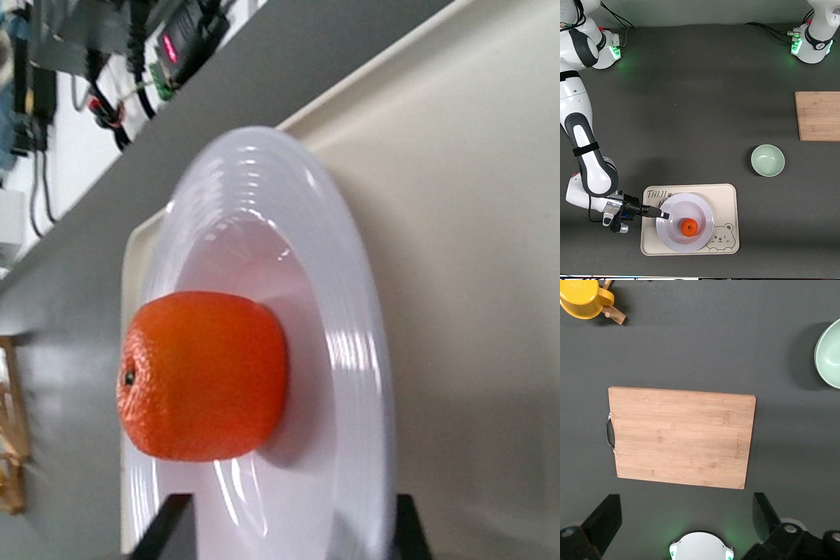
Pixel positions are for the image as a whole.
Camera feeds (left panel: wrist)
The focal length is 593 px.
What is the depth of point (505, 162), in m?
0.16
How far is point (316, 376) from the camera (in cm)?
22.2
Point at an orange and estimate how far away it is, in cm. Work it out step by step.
Position in the image: (205, 376)
Opposite edges: (119, 377), (288, 377)
Apparent size = 288 - 119 = 169 px
Actual size ≈ 6.5 cm
Distance from the camera = focal length · actual size / apparent size = 593 · 6.5 / 169 = 22.8 cm
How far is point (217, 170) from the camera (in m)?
0.23
